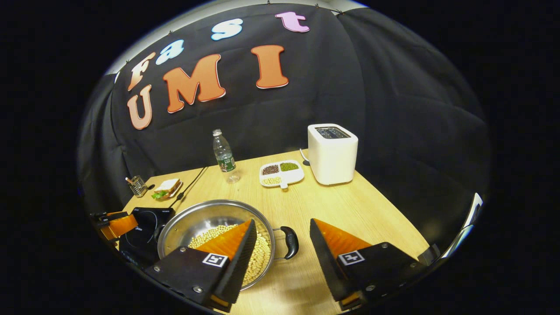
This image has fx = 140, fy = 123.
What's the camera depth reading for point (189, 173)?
59.8cm or so.
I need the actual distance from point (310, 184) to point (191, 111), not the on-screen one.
Close to 68.5cm.
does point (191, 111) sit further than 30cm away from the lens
Yes.
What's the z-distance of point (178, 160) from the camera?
That's 67.6cm.
